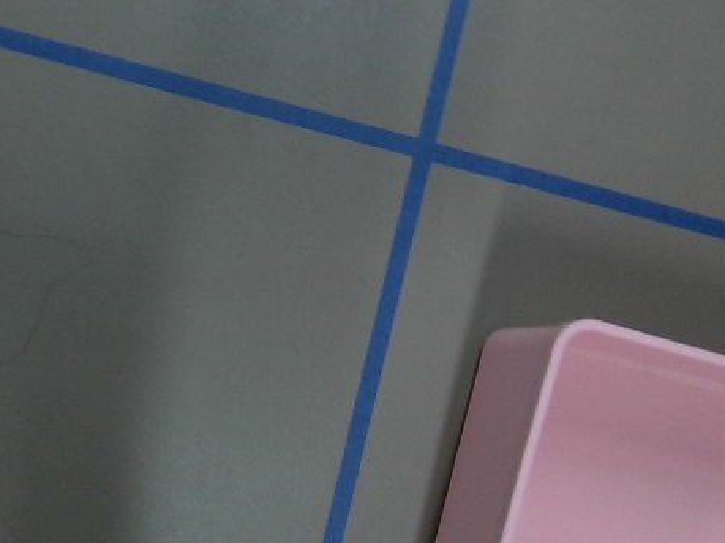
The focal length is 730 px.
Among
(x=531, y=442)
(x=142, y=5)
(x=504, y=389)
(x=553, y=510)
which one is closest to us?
(x=531, y=442)

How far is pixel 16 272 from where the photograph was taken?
348 mm

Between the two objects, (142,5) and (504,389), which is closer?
(504,389)

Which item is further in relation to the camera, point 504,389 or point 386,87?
point 386,87

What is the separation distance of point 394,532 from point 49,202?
24.2 centimetres

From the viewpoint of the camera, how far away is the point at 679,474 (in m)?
0.404

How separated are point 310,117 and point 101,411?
0.182 metres

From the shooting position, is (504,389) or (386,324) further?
(386,324)

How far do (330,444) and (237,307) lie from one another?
0.085 m

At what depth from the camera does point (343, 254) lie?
1.236 ft

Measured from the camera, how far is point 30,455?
34.9 cm

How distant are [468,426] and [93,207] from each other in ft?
0.714

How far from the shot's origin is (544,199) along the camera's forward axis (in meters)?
0.396

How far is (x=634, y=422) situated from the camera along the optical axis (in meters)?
0.399

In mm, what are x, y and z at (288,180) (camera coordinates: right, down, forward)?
(-38, -46, 372)

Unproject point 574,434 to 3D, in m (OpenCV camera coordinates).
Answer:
(0.111, 0.086, 0.393)

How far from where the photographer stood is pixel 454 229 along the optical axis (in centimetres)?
38.7

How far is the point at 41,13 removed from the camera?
13.85 inches

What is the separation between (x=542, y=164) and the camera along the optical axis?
39.7 cm

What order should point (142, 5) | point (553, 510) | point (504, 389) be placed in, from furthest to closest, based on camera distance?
point (553, 510) > point (142, 5) > point (504, 389)

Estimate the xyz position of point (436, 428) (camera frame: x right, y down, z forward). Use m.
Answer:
(0.038, 0.082, 0.384)

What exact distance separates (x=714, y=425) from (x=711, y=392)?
0.059 ft

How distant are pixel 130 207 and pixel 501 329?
0.202 meters
